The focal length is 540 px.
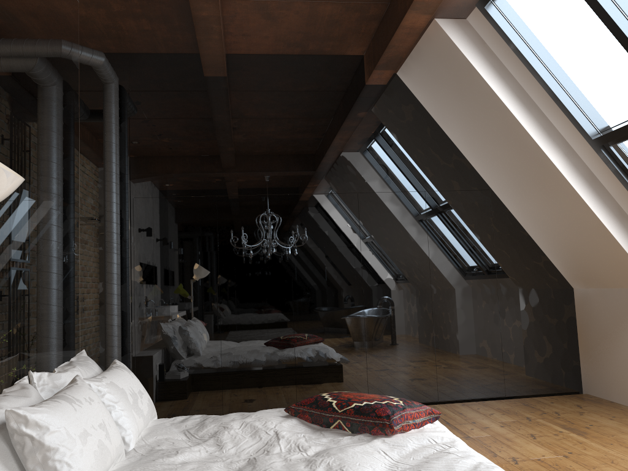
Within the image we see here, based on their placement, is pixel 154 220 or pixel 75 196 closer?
pixel 75 196

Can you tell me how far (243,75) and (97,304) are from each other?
249 cm

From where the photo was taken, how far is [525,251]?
5.32 m

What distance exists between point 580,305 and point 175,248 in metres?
3.88

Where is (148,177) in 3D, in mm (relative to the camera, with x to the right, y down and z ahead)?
(-1505, -528, 4953)

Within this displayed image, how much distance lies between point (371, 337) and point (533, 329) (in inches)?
62.7

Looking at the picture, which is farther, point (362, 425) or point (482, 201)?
point (482, 201)

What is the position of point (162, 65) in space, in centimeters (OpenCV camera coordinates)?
(-141, -158, 507)

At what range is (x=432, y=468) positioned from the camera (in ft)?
6.94

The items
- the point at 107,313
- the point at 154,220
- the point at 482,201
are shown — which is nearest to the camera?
the point at 107,313

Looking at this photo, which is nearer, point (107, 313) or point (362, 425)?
point (362, 425)

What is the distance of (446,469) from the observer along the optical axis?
2094 mm

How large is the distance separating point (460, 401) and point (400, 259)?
144cm

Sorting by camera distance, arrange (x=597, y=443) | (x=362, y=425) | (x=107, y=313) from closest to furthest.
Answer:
1. (x=362, y=425)
2. (x=597, y=443)
3. (x=107, y=313)

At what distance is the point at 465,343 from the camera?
16.9 ft

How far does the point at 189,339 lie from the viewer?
4851mm

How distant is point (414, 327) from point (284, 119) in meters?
2.32

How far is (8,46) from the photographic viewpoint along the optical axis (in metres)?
2.85

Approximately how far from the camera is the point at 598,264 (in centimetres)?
470

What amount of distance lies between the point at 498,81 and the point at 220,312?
3.05m

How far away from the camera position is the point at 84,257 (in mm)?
4815

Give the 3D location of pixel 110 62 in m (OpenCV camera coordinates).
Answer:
(-1.88, -1.59, 5.01)

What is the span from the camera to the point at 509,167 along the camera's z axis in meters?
4.81
